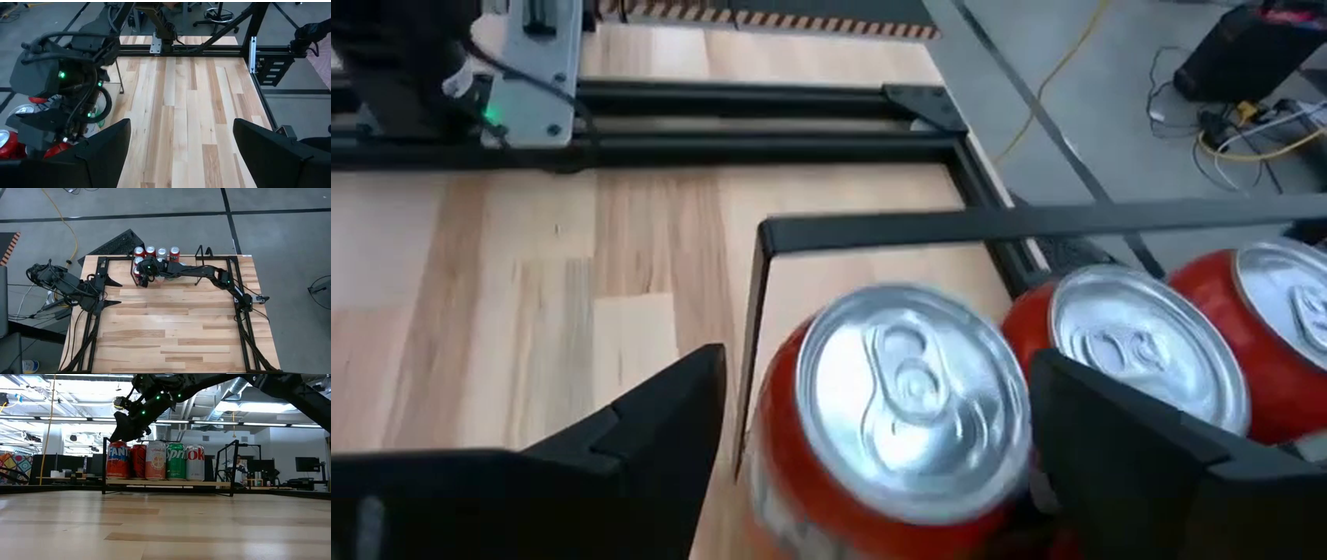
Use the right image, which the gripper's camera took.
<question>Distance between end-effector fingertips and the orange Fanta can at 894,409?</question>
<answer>0.9 centimetres</answer>
